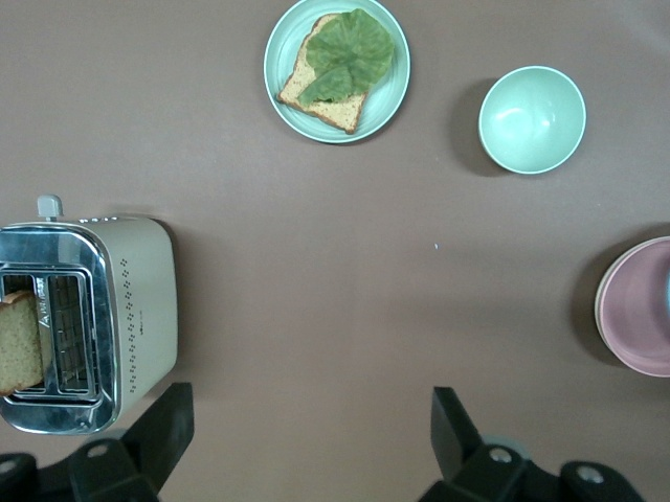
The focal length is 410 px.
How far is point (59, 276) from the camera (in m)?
0.458
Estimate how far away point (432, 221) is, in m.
0.590
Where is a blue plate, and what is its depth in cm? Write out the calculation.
Position in the image: (382, 104)
Endpoints: (264, 71), (409, 71)
Size in pixels = 409 − 264 = 145 px
Real size ≈ 19.8 cm
Depth = focal length × real size ÷ size in pixels = 410 × 19.8 ÷ 145 = 56.0 cm
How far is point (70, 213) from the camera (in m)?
0.615
